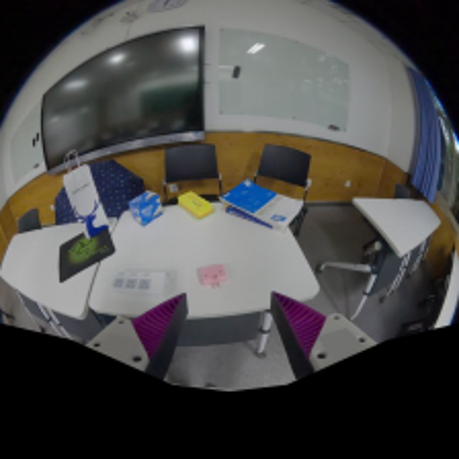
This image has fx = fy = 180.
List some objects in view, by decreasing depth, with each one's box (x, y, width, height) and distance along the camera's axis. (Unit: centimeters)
black chair: [254, 143, 57, 93], 147.0 cm
black chair: [164, 143, 57, 62], 143.3 cm
blue book: [221, 180, 56, 33], 83.2 cm
blue book: [225, 205, 48, 25], 76.4 cm
yellow box: [178, 193, 35, 26], 75.2 cm
blue and white box: [129, 191, 33, 34], 66.3 cm
white paper bag: [64, 152, 45, 86], 63.4 cm
pink case: [199, 264, 28, 21], 51.5 cm

